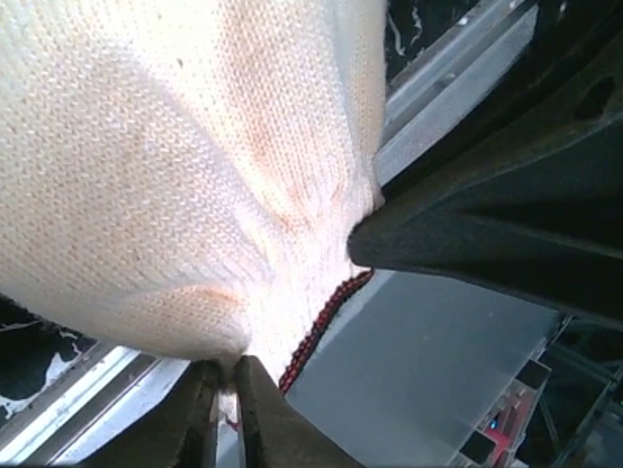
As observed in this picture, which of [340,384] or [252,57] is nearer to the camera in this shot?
[252,57]

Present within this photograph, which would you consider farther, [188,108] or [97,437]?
[97,437]

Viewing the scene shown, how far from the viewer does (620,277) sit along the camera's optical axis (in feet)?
0.536

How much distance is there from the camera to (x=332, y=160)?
0.148 meters

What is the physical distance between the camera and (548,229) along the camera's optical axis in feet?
0.515

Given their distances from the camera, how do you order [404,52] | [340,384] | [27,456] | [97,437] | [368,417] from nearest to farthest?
[27,456], [97,437], [404,52], [340,384], [368,417]

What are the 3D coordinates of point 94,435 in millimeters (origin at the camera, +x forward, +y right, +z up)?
(165, -62, -58)

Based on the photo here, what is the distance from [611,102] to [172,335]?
0.097 metres

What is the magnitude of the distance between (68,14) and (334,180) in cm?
7.6

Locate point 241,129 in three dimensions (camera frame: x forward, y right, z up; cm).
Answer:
(12.8, -1.5, 2.1)

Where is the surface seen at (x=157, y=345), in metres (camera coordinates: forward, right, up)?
(0.130, -0.034, -0.024)

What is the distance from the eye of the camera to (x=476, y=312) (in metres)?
0.435

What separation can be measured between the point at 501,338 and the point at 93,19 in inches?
19.93

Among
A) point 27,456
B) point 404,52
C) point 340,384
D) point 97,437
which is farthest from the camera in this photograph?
point 340,384

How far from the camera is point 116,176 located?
10.9cm

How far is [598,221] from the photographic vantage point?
15.3 centimetres

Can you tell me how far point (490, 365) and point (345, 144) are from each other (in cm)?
46.2

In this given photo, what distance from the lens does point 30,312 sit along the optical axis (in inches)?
5.04

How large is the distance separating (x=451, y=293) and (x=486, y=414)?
36.5cm

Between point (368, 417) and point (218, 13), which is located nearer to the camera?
point (218, 13)

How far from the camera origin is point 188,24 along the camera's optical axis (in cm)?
11.2

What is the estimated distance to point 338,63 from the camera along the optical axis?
5.47 inches

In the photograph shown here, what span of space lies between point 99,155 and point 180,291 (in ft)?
0.111
